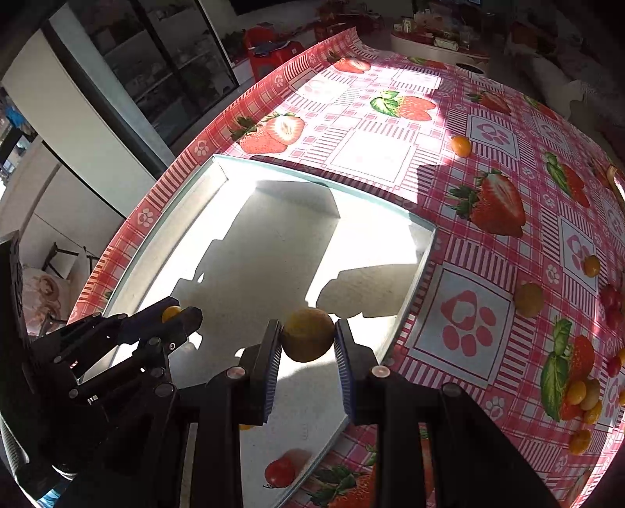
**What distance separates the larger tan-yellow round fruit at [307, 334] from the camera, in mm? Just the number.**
109

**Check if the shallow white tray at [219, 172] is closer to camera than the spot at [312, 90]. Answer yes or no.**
yes

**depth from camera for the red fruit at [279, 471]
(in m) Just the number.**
0.107

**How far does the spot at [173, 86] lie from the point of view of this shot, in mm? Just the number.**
1118

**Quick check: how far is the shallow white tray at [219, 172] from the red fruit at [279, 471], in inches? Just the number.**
10.1

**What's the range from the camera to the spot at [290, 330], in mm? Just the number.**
112

